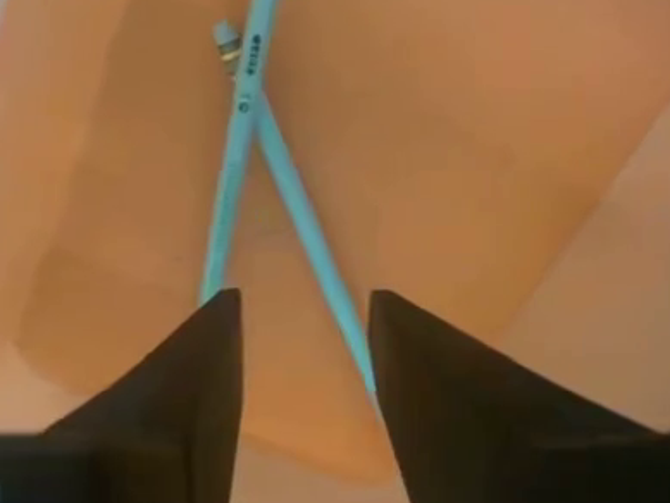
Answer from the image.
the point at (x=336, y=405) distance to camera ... 22.3 cm.
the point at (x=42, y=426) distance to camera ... 21.2 cm.
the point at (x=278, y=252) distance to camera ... 19.2 cm.
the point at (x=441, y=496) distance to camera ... 8.0 cm.
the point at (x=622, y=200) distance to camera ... 20.0 cm.
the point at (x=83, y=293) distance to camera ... 19.0 cm.
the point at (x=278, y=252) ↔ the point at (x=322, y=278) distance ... 1.8 cm.
